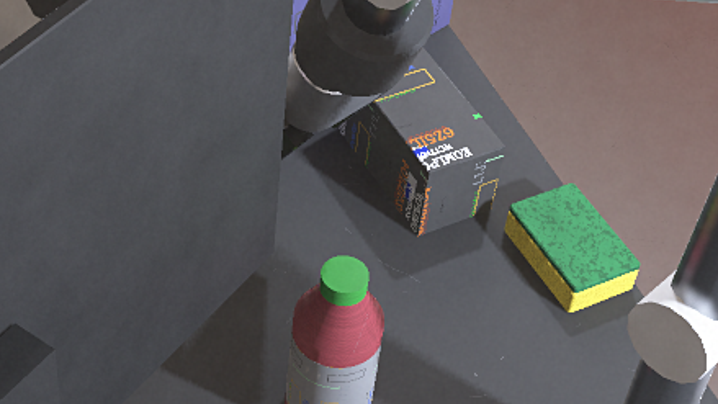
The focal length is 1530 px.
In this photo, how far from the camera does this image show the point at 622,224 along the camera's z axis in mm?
2390

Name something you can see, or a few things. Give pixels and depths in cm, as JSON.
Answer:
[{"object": "sponge", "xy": [571, 247], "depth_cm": 113.1}, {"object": "box", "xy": [427, 148], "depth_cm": 112.9}]

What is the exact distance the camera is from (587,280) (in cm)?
111.1

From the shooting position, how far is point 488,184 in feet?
3.81

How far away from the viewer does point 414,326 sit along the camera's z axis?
3.626 feet

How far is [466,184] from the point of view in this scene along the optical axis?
114.7 centimetres

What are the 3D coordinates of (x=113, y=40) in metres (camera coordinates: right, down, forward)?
(-0.110, -0.072, 0.683)

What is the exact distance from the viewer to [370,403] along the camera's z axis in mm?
1031

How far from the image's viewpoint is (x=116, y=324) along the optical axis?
0.83m

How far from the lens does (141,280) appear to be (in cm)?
82.6

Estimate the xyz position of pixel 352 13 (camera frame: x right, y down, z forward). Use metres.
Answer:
(-0.004, -0.110, 0.895)
